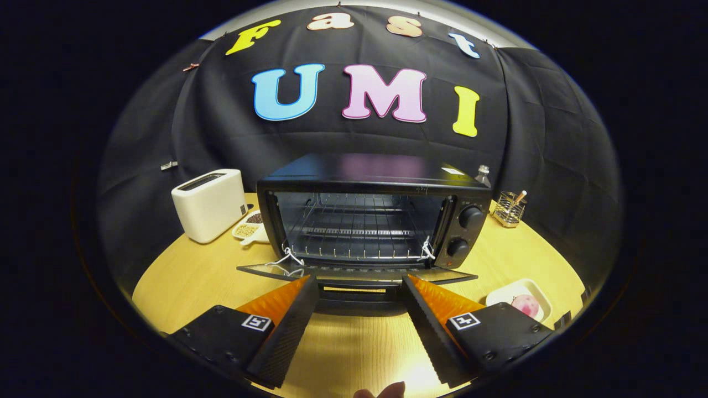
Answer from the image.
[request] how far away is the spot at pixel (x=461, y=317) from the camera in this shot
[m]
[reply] About 0.063 m.
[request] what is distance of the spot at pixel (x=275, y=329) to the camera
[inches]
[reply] About 2.5 in.
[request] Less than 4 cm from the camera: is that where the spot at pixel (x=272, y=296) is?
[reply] Nope.
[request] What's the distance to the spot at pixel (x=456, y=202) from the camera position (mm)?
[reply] About 227 mm.
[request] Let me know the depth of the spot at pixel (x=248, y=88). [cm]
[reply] About 54.9 cm.
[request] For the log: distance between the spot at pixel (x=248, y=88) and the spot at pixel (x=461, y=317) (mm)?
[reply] About 1036 mm.
